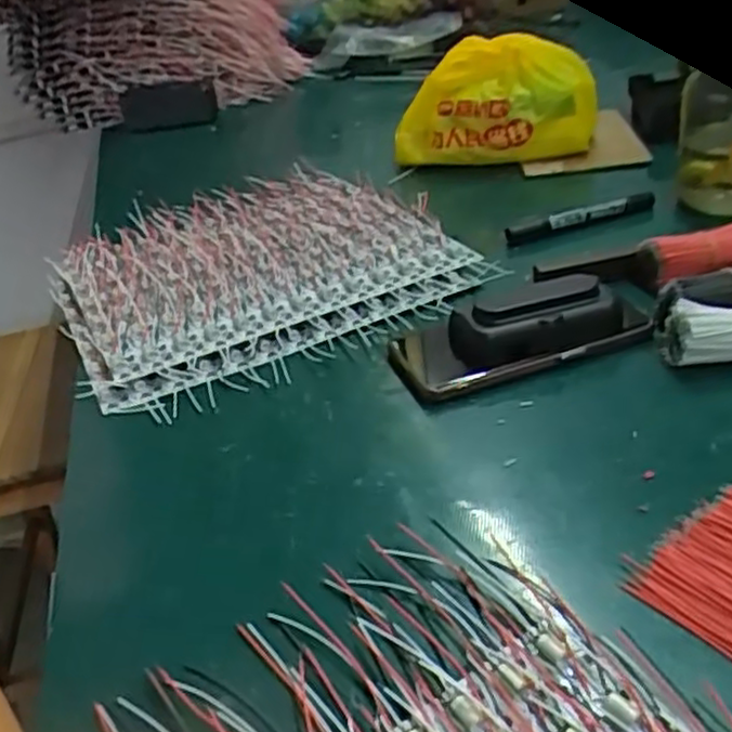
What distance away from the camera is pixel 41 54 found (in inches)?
41.82

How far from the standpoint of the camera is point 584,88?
743 millimetres

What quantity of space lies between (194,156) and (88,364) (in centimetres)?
62.1

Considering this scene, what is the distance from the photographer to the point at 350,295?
0.575 metres

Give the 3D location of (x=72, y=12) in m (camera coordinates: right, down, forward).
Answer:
(-0.388, -0.466, 1.021)

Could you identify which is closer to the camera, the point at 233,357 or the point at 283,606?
the point at 283,606

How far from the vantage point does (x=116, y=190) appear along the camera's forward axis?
1.183 metres

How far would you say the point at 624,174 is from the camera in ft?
2.468

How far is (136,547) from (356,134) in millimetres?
807

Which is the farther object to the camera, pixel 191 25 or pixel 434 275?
pixel 191 25

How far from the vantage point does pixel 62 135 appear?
1.137 m

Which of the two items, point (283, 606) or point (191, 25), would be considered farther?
point (191, 25)

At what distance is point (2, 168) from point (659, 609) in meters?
1.204

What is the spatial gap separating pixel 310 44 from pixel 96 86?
1.049ft

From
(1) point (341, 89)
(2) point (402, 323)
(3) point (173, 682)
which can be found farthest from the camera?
(1) point (341, 89)

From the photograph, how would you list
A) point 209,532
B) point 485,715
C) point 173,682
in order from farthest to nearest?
point 209,532 > point 173,682 > point 485,715

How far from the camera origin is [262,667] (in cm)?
32.6

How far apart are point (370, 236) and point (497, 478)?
0.283 metres

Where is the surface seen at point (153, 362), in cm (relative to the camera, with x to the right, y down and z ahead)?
(-14.5, -0.3, 52.8)

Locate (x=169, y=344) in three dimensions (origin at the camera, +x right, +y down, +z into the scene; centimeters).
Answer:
(-13.8, -1.5, 54.3)

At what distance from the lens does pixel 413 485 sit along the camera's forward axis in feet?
1.364

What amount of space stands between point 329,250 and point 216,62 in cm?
61.5

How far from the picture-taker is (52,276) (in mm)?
664
